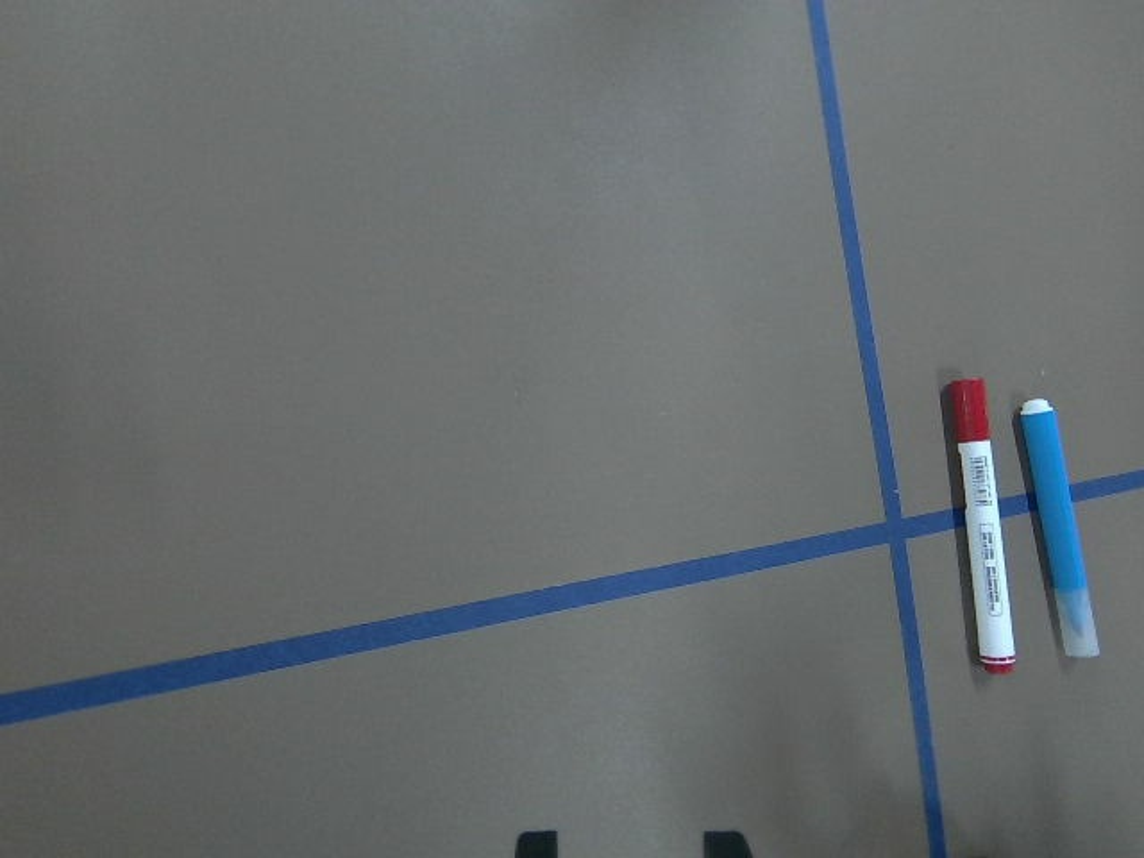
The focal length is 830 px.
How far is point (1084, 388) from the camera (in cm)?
44.8
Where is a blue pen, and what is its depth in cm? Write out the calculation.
Position in the image: (1039, 419)
Edge pixels: (1035, 399), (1083, 657)
Apparent size = sqrt((1083 - 1035)**2 + (657 - 399)**2) = 262 px
Real size ~ 13.4 cm
Distance = focal length * real size / apparent size = 830 * 13.4 / 262 = 42.5 cm
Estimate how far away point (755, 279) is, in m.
0.377
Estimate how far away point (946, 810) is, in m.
0.396
